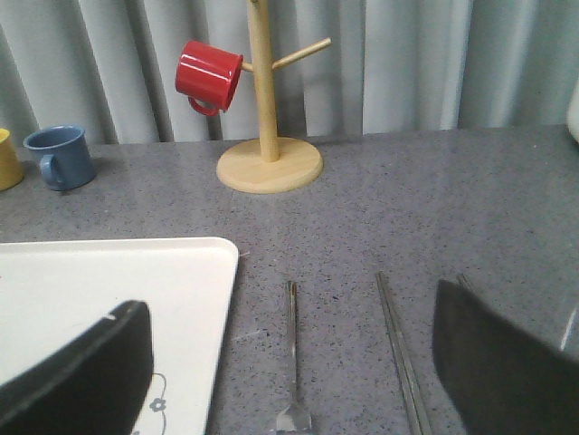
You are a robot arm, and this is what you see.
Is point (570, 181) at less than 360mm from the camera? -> no
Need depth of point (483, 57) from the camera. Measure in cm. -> 66cm
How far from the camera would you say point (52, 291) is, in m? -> 0.43m
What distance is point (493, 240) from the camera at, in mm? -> 464mm
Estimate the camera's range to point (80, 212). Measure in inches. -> 22in
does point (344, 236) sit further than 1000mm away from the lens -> no
